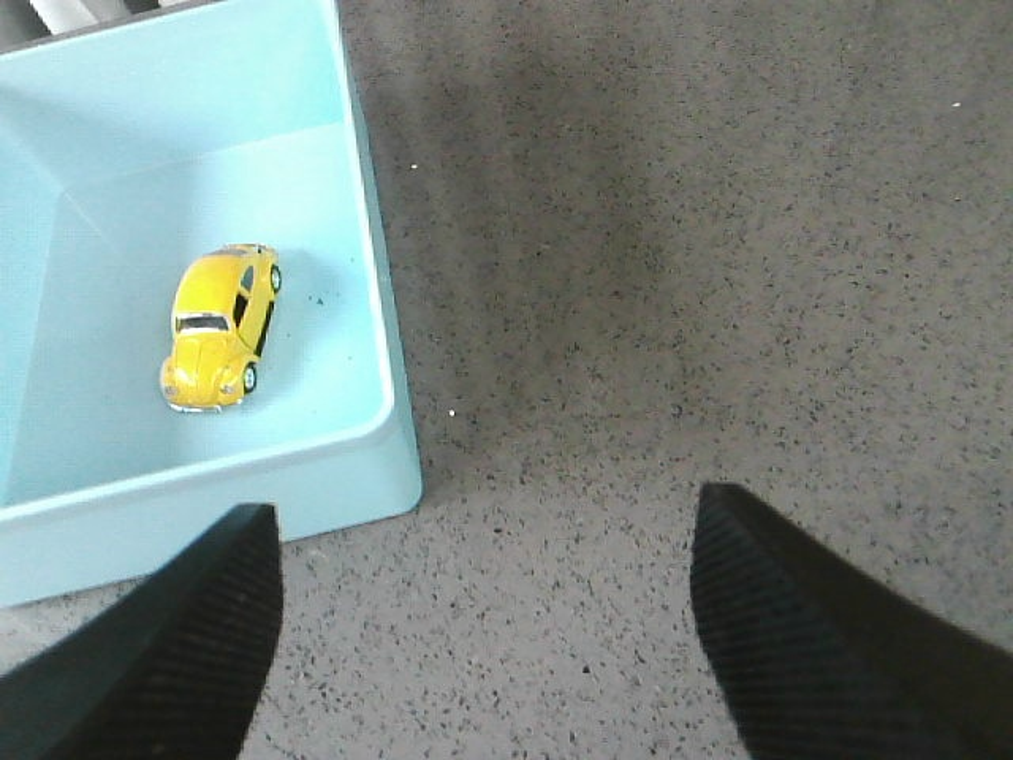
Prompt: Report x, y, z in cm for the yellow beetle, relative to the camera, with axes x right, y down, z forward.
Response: (-15.2, -2.9, 42.2)

